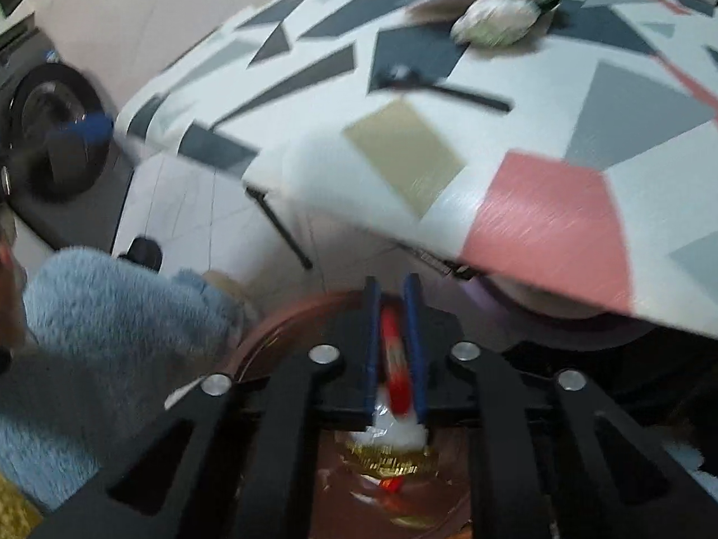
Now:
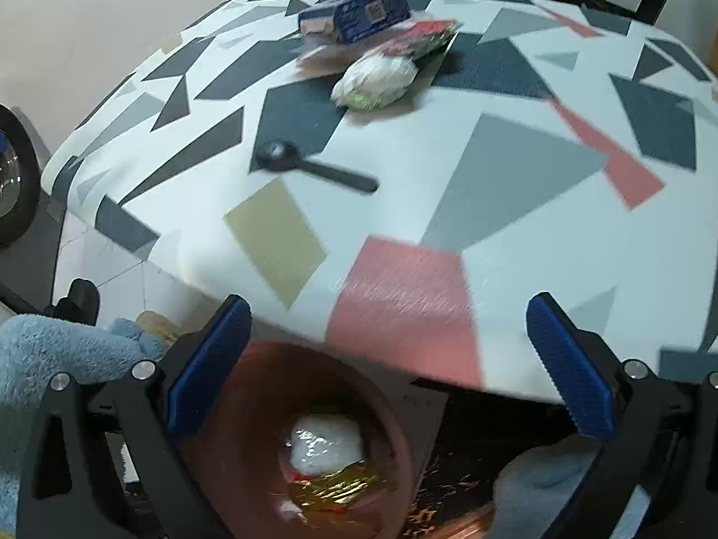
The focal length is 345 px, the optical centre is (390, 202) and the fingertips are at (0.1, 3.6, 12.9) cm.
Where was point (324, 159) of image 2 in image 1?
[452, 83]
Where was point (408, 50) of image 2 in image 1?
out of view
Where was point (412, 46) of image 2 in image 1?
out of view
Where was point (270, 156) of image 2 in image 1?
[394, 78]
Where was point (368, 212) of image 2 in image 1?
[505, 130]
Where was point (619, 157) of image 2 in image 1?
out of view
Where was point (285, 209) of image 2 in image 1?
[412, 125]
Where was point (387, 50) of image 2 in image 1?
out of view
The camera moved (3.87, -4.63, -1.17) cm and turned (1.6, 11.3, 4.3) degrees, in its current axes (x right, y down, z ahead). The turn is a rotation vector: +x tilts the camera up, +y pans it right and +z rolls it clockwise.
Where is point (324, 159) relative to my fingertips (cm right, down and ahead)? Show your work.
In image 1: (452, 83)
Lens distortion: too large to triangulate
Depth by eye ≈ 24.6 cm
Right of the camera = (x - centre x) * depth / focal length = (324 - 390) * 24.6 / 345 = -4.7 cm
Down from the camera = (y - centre y) * depth / focal length = (159 - 202) * 24.6 / 345 = -3.1 cm
From the fingertips = (right, down, depth) - fingertips = (-4.7, -3.1, 24.6) - (0.1, 3.6, 12.9) = (-4.8, -6.7, 11.7) cm
If I closed now, would that point be between the fingertips? no
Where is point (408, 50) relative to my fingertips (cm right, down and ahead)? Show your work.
In image 1: out of view, so can't triangulate
Depth by eye ≈ 27.0 cm
Right of the camera ≈ 1.5 cm
Down from the camera ≈ -12.8 cm
From the fingertips = (right, down, depth) - fingertips = (1.5, -12.8, 27.0) - (0.1, 3.6, 12.9) = (1.4, -16.4, 14.1) cm
If I closed now, would that point be between the fingertips? no
